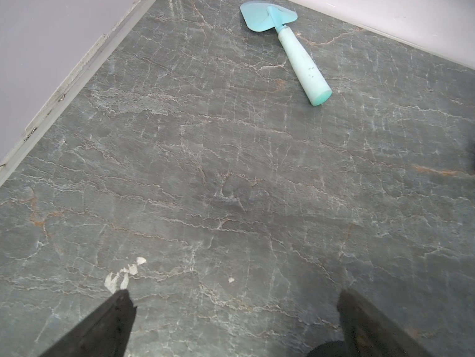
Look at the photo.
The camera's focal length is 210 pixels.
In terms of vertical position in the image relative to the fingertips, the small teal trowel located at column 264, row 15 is further up.
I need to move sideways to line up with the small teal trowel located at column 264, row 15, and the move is 1.8 in right.
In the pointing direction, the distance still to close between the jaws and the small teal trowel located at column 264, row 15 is 11.2 in.
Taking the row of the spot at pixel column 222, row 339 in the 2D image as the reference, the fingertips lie above it.
